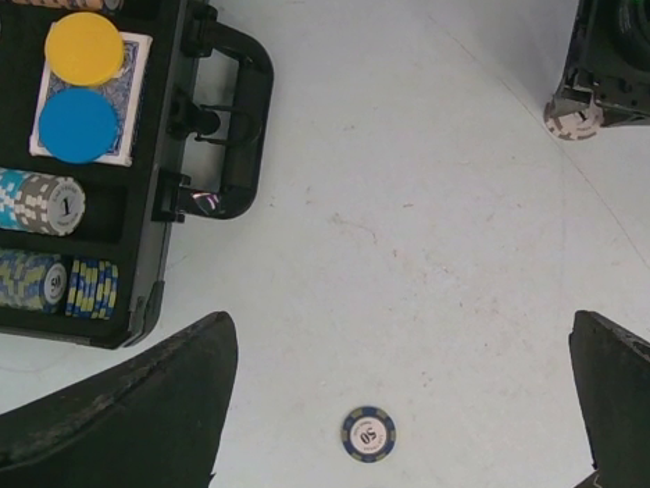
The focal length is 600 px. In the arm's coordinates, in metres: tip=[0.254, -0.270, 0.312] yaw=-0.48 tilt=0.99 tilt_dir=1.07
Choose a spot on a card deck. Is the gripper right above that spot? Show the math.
Card deck: pixel (134, 106)
Where the gripper would land: (396, 320)
Offset right in the image: about -0.175 m
Offset up in the image: about 0.143 m
Image right, in the arm's axes = (cos(yaw), sin(yaw)) = (cos(-0.48), sin(-0.48)) = (0.887, -0.462)
Image up, in the arm's axes = (-sin(yaw), cos(yaw)) = (0.462, 0.887)
Move = offset right * image right + offset up * image up = -0.175 * (0.887, -0.462) + 0.143 * (0.462, 0.887) = (-0.089, 0.208) m
Target = tip + move = (0.254, -0.270) + (-0.089, 0.208) = (0.165, -0.062) m
Distance to move = sqrt((-0.089)^2 + 0.208^2) = 0.226 m
Lined up (within 0.02 m)? 0.226 >= 0.02, so no
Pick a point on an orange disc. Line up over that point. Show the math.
Orange disc: pixel (86, 49)
Where the gripper would land: (396, 320)
Offset right in the image: about -0.205 m
Offset up in the image: about 0.180 m
Image right, in the arm's axes = (cos(yaw), sin(yaw)) = (cos(-0.48), sin(-0.48)) = (0.887, -0.462)
Image up, in the arm's axes = (-sin(yaw), cos(yaw)) = (0.462, 0.887)
Move = offset right * image right + offset up * image up = -0.205 * (0.887, -0.462) + 0.180 * (0.462, 0.887) = (-0.099, 0.254) m
Target = tip + move = (0.254, -0.270) + (-0.099, 0.254) = (0.155, -0.016) m
Distance to move = sqrt((-0.099)^2 + 0.254^2) = 0.273 m
Lined up before the move (within 0.02 m)? 0.273 >= 0.02, so no
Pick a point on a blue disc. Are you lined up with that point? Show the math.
Blue disc: pixel (77, 125)
Where the gripper would land: (396, 320)
Offset right in the image: about -0.210 m
Offset up in the image: about 0.129 m
Image right, in the arm's axes = (cos(yaw), sin(yaw)) = (cos(-0.48), sin(-0.48)) = (0.887, -0.462)
Image up, in the arm's axes = (-sin(yaw), cos(yaw)) = (0.462, 0.887)
Move = offset right * image right + offset up * image up = -0.210 * (0.887, -0.462) + 0.129 * (0.462, 0.887) = (-0.127, 0.211) m
Target = tip + move = (0.254, -0.270) + (-0.127, 0.211) = (0.127, -0.059) m
Distance to move = sqrt((-0.127)^2 + 0.211^2) = 0.246 m
Lined up (within 0.02 m)? 0.246 >= 0.02, so no
